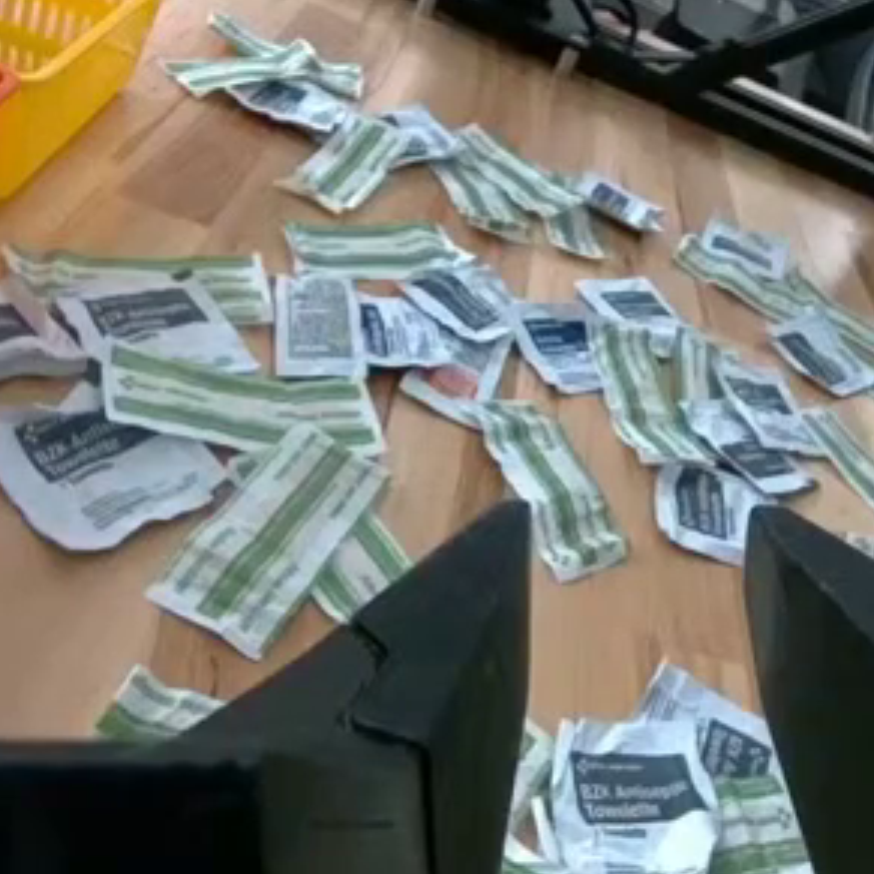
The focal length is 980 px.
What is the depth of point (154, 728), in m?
0.229
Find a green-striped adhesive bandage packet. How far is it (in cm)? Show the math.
Position in the image: (253, 557)
Edge pixels: (226, 504), (318, 572)
Span in pixels = √((318 − 226)² + (572 − 504)²) = 114 px
Actual span ≈ 3.4 cm
Distance = focal length × actual span ÷ span in pixels = 980 × 3.4 ÷ 114 = 29.2 cm
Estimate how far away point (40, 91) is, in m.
0.330
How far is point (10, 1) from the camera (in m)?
0.428
